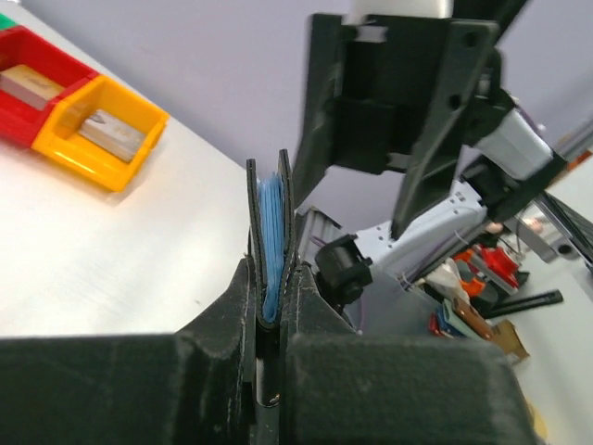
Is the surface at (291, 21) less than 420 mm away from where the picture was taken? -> No.
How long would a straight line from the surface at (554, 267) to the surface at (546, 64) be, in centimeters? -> 247.4
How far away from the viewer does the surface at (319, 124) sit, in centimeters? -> 22.0
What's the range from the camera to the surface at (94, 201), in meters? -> 0.504
